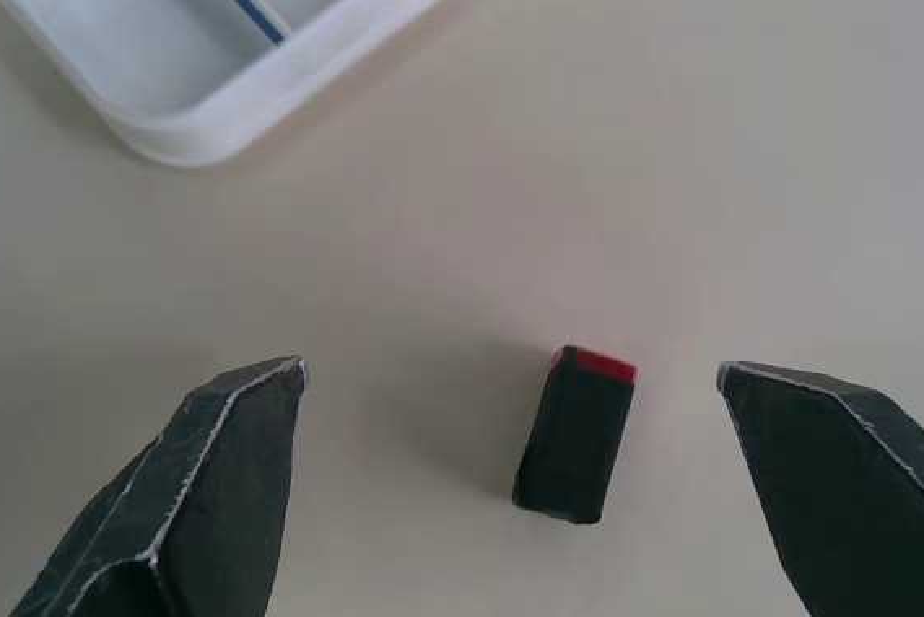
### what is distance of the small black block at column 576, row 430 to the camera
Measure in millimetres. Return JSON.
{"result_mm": 116}

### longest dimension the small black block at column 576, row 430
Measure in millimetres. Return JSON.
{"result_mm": 30}

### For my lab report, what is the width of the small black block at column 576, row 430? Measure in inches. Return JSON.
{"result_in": 0.6}

